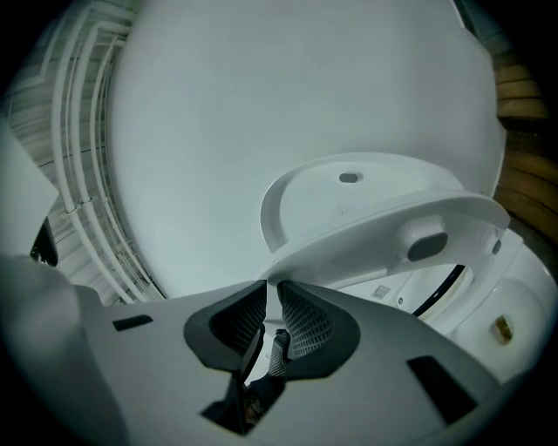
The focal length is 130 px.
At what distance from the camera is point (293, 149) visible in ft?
0.919

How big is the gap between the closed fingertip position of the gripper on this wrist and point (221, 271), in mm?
514

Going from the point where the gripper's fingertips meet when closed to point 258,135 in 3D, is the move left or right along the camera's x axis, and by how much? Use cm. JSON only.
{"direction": "left", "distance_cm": 3.8}

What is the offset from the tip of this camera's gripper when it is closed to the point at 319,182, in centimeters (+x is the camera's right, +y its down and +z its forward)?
(8.9, -12.6, 13.8)

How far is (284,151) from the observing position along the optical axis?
0.937 feet

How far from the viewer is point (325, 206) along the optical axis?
256mm

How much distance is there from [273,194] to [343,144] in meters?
0.195

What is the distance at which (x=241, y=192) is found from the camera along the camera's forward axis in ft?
1.166

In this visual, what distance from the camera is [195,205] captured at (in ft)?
1.397

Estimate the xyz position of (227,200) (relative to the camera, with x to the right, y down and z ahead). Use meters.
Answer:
(-0.151, -0.058, 0.381)

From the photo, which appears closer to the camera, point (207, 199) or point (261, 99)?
point (261, 99)

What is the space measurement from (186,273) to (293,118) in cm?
89.5

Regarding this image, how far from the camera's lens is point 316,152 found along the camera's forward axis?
0.887ft

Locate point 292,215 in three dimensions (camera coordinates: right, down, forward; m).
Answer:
(0.034, -0.010, 0.290)

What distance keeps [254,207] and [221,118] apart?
0.265m

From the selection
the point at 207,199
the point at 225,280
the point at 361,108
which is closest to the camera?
the point at 361,108

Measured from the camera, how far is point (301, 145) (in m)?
0.274

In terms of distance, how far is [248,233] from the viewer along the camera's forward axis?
405mm

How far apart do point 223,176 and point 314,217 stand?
0.272 metres

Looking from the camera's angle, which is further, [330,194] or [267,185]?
[267,185]

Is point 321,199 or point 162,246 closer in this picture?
point 321,199

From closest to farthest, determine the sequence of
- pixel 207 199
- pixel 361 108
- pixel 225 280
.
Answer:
pixel 361 108 < pixel 207 199 < pixel 225 280

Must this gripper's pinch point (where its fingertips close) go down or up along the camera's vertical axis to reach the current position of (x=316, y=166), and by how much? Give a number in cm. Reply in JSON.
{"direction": "up", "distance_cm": 15.5}

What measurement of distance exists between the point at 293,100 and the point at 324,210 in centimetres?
25.8

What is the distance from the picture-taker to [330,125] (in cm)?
24.1

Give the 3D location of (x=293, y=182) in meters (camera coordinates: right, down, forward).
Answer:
(0.033, -0.077, 0.263)

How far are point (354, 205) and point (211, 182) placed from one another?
1.263 feet
